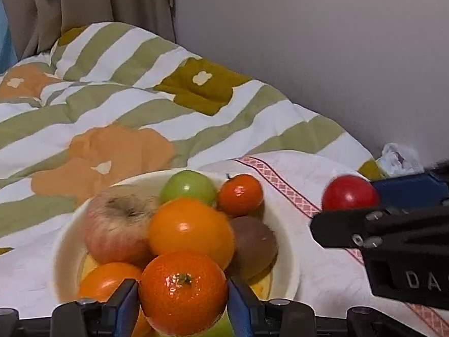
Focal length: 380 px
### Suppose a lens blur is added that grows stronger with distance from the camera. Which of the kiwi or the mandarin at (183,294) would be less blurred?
The mandarin.

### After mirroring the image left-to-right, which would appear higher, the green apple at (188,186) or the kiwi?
The green apple.

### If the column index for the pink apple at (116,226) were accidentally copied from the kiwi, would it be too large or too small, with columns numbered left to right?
Too large.

